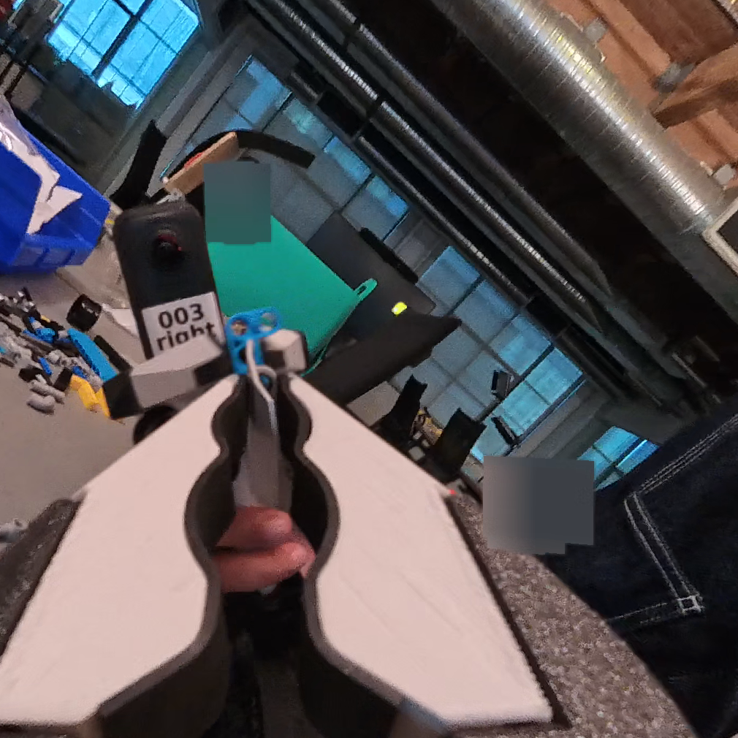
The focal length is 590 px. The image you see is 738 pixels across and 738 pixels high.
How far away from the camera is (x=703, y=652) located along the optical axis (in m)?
0.308

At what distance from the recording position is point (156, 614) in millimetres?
68

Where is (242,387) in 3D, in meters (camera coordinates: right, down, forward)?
(-0.029, 0.005, 0.126)

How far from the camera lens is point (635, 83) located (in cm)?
433.2

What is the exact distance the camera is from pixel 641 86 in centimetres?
434.2

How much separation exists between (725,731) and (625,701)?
282 mm

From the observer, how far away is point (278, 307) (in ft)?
4.858

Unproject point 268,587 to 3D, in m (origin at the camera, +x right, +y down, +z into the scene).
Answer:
(-0.050, 0.106, 0.264)

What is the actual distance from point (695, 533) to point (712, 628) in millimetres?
50

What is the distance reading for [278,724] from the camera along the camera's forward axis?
241mm

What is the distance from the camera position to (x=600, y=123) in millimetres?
3776

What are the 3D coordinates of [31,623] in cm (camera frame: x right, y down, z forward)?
(-4.2, 3.2, 6.4)

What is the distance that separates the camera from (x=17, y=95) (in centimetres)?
471.4

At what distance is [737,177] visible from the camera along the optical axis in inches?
172.73
